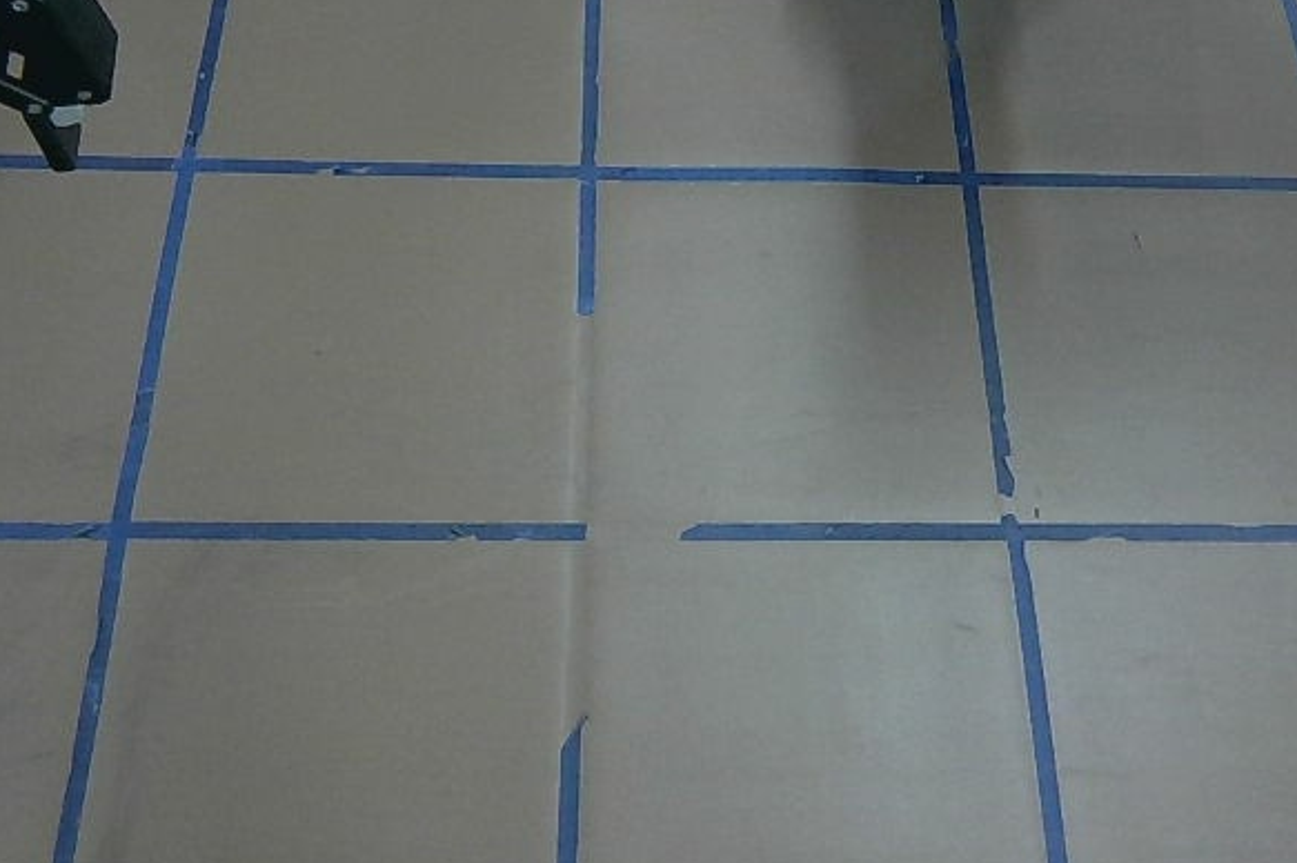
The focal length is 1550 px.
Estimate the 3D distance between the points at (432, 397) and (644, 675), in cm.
20.3
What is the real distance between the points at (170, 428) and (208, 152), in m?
0.190
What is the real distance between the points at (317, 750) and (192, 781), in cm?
6.2
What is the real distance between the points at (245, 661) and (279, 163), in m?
0.315
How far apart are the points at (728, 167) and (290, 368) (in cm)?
29.5
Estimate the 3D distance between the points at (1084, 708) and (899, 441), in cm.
17.7
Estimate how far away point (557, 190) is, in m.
0.959
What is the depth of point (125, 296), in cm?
91.1
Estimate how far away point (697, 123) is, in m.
0.993
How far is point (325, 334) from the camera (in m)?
0.908
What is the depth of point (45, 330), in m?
0.901
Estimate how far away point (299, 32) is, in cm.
101.8
